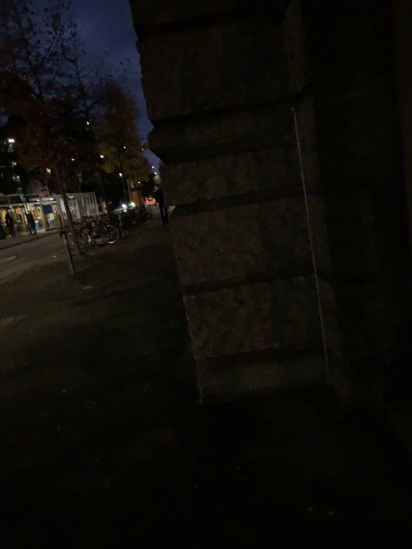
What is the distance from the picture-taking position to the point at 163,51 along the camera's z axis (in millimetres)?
2646

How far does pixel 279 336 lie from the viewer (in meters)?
2.98

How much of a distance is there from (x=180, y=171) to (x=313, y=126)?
0.83m

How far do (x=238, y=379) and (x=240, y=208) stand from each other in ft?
3.70

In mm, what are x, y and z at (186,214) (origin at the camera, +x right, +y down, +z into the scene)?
(-112, -330, 2797)

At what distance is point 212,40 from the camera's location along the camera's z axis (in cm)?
264

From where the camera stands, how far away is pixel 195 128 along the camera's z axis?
107 inches

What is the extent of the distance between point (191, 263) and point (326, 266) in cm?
82

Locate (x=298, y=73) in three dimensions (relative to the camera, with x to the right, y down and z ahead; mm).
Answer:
(538, -1129, 2646)

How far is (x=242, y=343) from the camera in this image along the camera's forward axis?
2979 mm

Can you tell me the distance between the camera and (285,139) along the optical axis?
273 centimetres

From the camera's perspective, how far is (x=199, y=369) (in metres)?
3.03

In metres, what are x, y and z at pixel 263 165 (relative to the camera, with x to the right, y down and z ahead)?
(0.35, -0.62, 2.76)

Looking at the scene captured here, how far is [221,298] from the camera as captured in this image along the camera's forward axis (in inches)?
115

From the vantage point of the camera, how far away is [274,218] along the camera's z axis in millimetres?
2828
